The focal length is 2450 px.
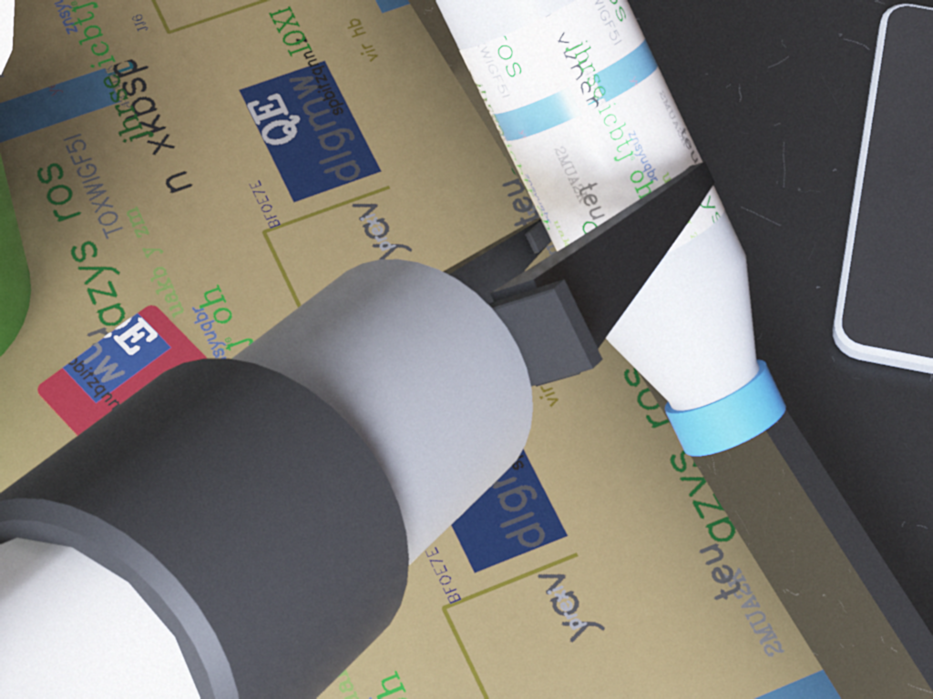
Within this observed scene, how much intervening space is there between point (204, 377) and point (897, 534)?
1.347 feet

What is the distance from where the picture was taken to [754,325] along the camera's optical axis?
2.917 ft

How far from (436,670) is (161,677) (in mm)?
382

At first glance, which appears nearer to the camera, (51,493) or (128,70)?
(51,493)

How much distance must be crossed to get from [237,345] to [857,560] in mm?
245

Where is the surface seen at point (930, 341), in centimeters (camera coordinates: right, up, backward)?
(16.6, 0.3, -87.8)

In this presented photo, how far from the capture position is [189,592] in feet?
1.472

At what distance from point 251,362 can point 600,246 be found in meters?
0.110

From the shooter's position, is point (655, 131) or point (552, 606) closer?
point (655, 131)

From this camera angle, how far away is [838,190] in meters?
0.919

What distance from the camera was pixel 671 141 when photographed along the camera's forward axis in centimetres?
63.4

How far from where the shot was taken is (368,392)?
0.513 meters

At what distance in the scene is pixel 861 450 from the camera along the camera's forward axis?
865 millimetres

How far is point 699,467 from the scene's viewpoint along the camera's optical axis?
2.827ft

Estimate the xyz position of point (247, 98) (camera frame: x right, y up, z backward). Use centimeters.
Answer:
(-8.4, 9.6, -93.6)

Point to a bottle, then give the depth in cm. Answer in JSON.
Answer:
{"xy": [600, 161], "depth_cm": 62.7}

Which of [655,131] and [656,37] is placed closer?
[655,131]

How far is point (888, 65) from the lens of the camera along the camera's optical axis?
3.077ft
